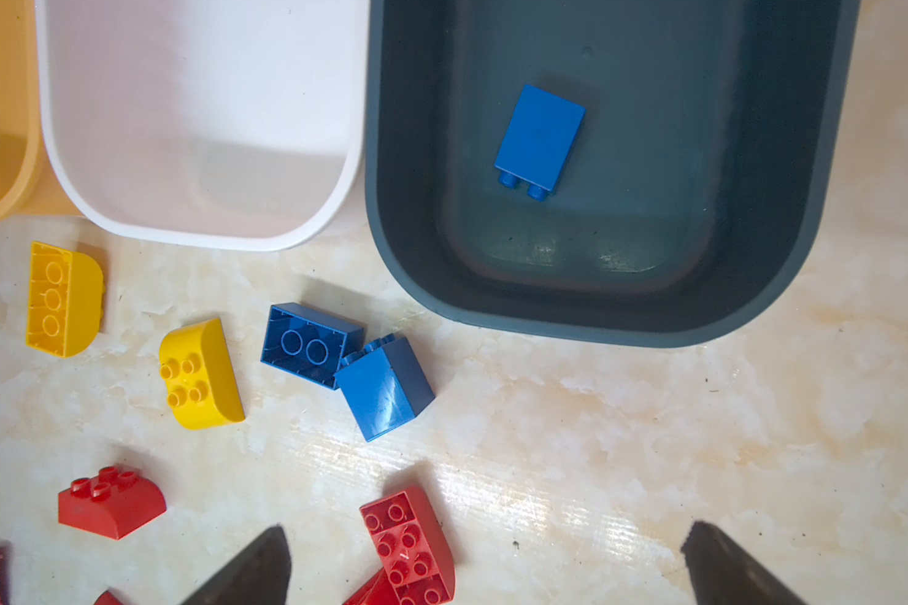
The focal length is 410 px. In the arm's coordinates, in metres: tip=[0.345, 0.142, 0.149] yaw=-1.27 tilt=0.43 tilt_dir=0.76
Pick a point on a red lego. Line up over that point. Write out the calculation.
Red lego: pixel (108, 505)
Where the gripper would land: (532, 390)
Gap right in the picture ≈ -0.262 m
Gap up in the picture ≈ -0.076 m
Picture right, in the arm's axes = (cos(yaw), sin(yaw)) = (cos(-1.27), sin(-1.27)) = (0.296, -0.955)
Picture up, in the arm's axes = (-sin(yaw), cos(yaw)) = (0.955, 0.296)
Move = gap right × picture right + gap up × picture up = -0.262 × (0.296, -0.955) + (-0.076) × (0.955, 0.296) = (-0.150, 0.228) m
Target = tip + move = (0.345, 0.142) + (-0.150, 0.228) = (0.195, 0.370) m
Distance to move = √((-0.150)² + 0.228²) = 0.273 m
Lined up before moving (within 0.02 m)? 0.273 ≥ 0.02, so no
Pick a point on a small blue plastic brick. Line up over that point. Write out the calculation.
Small blue plastic brick: pixel (545, 121)
Where the gripper would land: (532, 390)
Gap right in the picture ≈ 0.007 m
Gap up in the picture ≈ 0.127 m
Picture right, in the arm's axes = (cos(yaw), sin(yaw)) = (cos(-1.27), sin(-1.27)) = (0.296, -0.955)
Picture up, in the arm's axes = (-sin(yaw), cos(yaw)) = (0.955, 0.296)
Move = gap right × picture right + gap up × picture up = 0.007 × (0.296, -0.955) + 0.127 × (0.955, 0.296) = (0.123, 0.031) m
Target = tip + move = (0.345, 0.142) + (0.123, 0.031) = (0.468, 0.173) m
Distance to move = √(0.123² + 0.031²) = 0.127 m
Lined up before moving (within 0.02 m)? 0.127 ≥ 0.02, so no
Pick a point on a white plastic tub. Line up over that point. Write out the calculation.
White plastic tub: pixel (206, 62)
Where the gripper would land: (532, 390)
Gap right in the picture ≈ -0.193 m
Gap up in the picture ≈ 0.176 m
Picture right, in the arm's axes = (cos(yaw), sin(yaw)) = (cos(-1.27), sin(-1.27)) = (0.296, -0.955)
Picture up, in the arm's axes = (-sin(yaw), cos(yaw)) = (0.955, 0.296)
Move = gap right × picture right + gap up × picture up = -0.193 × (0.296, -0.955) + 0.176 × (0.955, 0.296) = (0.111, 0.236) m
Target = tip + move = (0.345, 0.142) + (0.111, 0.236) = (0.456, 0.378) m
Distance to move = √(0.111² + 0.236²) = 0.261 m
Lined up before moving (within 0.02 m)? 0.261 ≥ 0.02, so no
